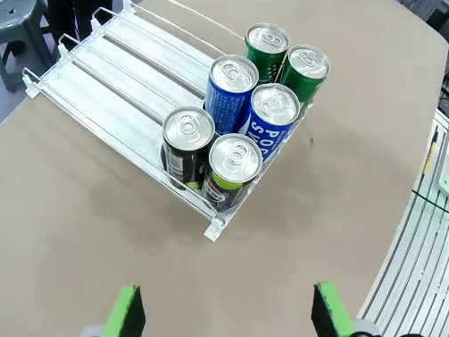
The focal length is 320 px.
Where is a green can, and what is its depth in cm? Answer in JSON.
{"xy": [266, 39], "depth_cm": 34.5}
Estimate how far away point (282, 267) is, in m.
0.406
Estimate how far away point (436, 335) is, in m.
0.534
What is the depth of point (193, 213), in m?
0.411
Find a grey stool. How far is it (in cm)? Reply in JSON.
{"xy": [14, 21], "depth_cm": 104.7}
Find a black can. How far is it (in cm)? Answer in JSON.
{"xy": [188, 127], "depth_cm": 31.2}
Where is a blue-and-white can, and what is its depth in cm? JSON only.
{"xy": [274, 105], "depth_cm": 31.5}
